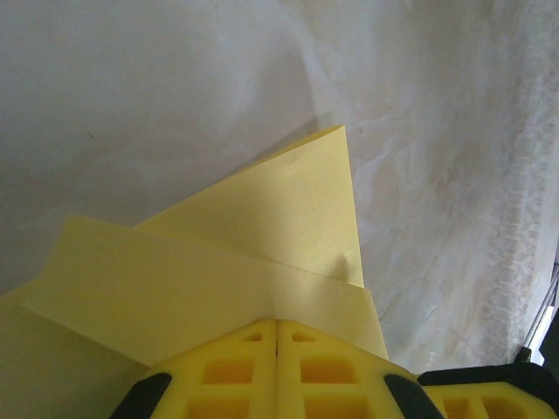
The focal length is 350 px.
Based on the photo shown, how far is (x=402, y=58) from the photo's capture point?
0.388 ft

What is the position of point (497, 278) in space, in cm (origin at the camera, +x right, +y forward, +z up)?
(18.0, 27.3, -5.3)

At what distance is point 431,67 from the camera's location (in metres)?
0.135

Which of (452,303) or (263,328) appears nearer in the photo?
(263,328)

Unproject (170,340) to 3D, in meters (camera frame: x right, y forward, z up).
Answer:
(-0.021, 0.071, -0.027)

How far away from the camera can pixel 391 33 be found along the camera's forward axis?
11.1 centimetres

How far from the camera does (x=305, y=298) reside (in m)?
0.100

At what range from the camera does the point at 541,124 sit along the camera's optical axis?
285mm

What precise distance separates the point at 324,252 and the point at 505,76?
0.180 m

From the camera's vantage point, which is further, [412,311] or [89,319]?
[412,311]

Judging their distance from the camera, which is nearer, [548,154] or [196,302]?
[196,302]

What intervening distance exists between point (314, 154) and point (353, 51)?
3.5 centimetres

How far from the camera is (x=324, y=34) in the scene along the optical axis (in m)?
0.090

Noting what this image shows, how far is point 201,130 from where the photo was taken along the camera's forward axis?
0.070 m

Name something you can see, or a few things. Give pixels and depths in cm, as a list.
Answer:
- layered paper (262, 236): 8.5 cm

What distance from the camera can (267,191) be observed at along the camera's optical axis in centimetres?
8.3

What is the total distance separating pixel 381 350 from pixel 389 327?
13 millimetres
